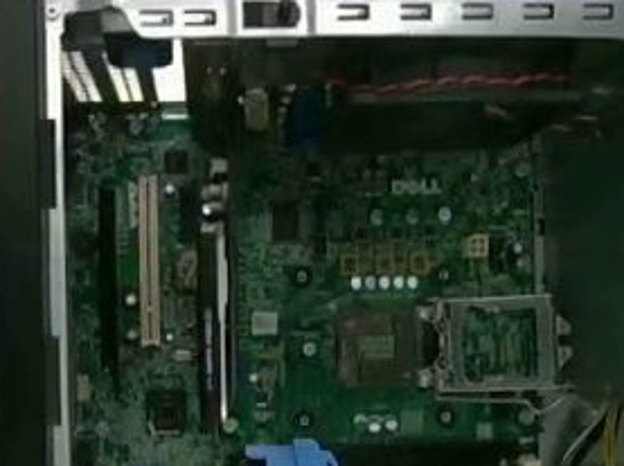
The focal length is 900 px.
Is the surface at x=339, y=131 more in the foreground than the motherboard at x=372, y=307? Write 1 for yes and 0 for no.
1

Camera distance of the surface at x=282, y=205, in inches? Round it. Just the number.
19

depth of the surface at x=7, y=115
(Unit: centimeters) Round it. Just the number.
30

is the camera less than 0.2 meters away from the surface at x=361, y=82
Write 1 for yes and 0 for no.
0

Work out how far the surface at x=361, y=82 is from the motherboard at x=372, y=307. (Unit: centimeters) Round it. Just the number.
16

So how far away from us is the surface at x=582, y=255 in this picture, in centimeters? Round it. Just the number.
44

